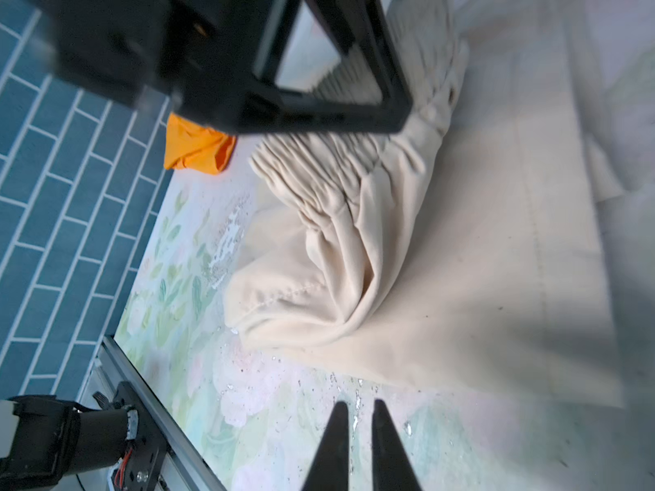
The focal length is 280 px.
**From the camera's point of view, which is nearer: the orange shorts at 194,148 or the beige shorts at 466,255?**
beige shorts

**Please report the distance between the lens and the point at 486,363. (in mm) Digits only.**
138

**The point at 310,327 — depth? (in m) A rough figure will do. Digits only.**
0.18

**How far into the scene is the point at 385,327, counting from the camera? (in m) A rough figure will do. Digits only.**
0.18

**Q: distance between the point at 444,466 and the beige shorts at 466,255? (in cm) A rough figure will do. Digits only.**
11

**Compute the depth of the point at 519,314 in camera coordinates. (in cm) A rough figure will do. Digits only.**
13

